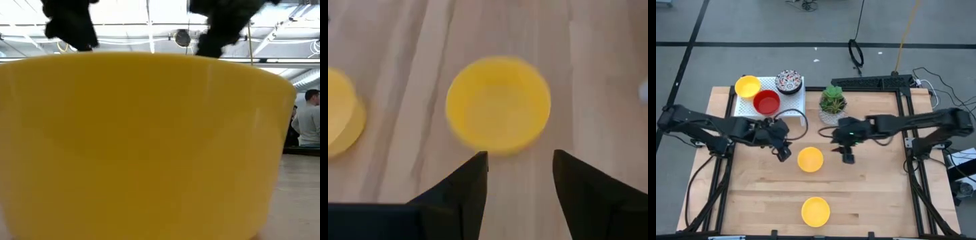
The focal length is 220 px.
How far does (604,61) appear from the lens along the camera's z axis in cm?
31.1

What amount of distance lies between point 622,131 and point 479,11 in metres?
0.285

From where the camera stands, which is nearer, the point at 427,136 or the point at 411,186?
the point at 411,186

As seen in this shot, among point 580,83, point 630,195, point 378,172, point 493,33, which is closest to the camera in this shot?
point 630,195

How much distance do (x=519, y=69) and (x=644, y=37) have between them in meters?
0.217

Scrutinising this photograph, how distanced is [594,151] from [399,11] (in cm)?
37.6

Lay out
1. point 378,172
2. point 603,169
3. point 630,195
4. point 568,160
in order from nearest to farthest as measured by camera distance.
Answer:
point 630,195 → point 568,160 → point 603,169 → point 378,172

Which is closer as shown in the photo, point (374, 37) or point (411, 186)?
point (411, 186)

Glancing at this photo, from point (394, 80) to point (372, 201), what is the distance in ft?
0.546

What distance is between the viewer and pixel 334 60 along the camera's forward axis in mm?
348

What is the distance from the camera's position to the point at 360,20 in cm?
37.5

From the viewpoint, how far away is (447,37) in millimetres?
349

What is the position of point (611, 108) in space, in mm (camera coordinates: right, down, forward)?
(165, -16, 285)

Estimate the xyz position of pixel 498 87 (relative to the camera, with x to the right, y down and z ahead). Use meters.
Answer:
(0.015, -0.044, 0.297)

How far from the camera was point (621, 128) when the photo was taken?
274mm

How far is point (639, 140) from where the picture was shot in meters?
0.267

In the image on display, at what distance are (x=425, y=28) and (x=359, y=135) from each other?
19.2cm

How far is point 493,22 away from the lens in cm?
35.3

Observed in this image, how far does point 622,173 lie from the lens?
0.254 meters

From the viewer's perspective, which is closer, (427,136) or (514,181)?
(514,181)

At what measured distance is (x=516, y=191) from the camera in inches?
10.11

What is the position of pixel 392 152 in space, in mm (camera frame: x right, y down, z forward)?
(-122, 42, 287)

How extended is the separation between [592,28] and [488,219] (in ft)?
1.034
